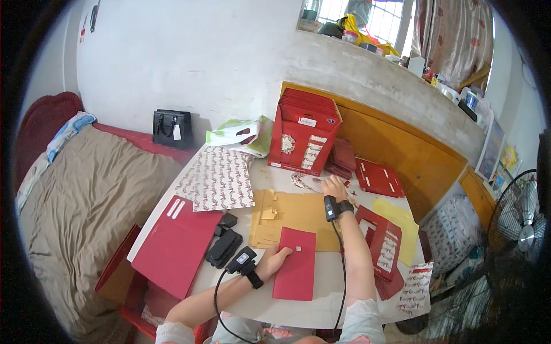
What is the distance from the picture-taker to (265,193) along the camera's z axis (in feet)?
1.774

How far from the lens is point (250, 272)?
31.5cm

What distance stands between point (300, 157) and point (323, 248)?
0.317 metres

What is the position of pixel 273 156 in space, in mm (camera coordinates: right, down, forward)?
(-31, -62, 609)

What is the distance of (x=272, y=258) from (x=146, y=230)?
0.351 meters

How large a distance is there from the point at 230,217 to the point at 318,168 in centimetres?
35.5

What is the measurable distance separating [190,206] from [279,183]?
296 mm

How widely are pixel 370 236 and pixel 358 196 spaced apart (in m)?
0.184

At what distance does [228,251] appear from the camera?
0.378 meters

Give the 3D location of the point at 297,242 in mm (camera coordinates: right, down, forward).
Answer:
(36, 163, 395)

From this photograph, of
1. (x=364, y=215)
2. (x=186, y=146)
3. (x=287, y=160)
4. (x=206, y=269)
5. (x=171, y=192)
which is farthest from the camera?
(x=186, y=146)

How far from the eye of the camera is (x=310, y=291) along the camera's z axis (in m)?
0.315

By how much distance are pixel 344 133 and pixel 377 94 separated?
0.252 metres

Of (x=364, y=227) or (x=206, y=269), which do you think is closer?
(x=206, y=269)

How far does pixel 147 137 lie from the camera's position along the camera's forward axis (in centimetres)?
81.2

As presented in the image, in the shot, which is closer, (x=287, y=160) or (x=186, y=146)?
(x=287, y=160)

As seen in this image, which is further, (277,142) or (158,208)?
(277,142)

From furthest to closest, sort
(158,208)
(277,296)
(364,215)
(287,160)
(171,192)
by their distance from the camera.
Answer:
1. (287,160)
2. (364,215)
3. (171,192)
4. (158,208)
5. (277,296)

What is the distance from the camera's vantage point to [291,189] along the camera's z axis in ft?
1.904

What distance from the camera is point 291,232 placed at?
0.411 meters

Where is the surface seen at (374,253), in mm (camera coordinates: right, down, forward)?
(263, 226, 415)

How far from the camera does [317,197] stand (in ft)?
1.892

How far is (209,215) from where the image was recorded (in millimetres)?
439
